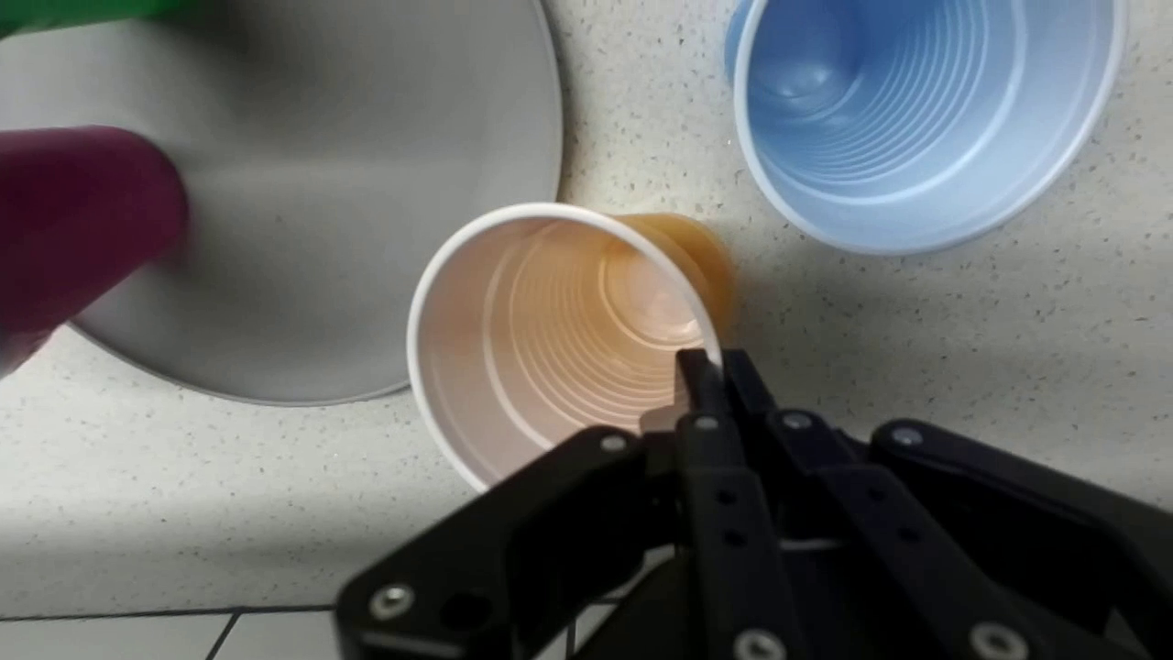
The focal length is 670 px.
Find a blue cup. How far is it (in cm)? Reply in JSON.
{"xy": [918, 104], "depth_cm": 23.0}
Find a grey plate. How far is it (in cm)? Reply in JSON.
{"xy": [352, 117], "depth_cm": 27.9}
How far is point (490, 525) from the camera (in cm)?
10.0
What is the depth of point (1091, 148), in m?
0.277
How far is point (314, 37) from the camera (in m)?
0.267
